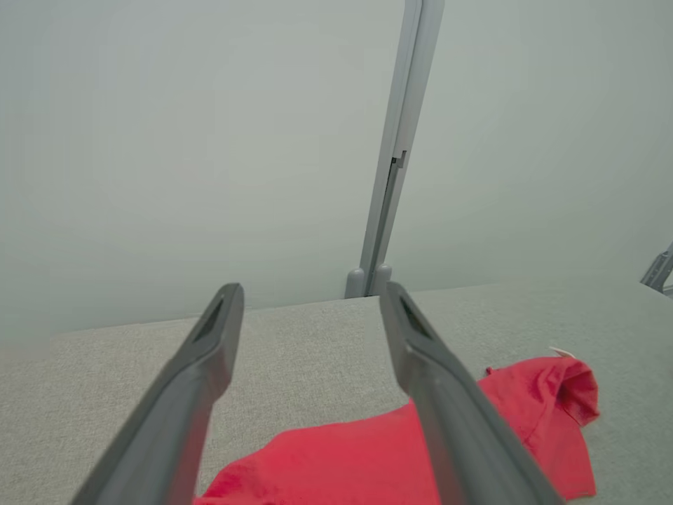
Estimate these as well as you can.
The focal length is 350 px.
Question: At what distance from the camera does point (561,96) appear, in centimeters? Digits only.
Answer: 69.3

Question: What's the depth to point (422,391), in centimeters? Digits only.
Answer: 7.4

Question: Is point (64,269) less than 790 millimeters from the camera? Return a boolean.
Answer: true

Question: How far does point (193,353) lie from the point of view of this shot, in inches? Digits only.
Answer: 3.0

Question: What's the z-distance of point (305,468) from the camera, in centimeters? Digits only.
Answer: 23.0

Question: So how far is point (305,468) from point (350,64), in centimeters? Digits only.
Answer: 53.0

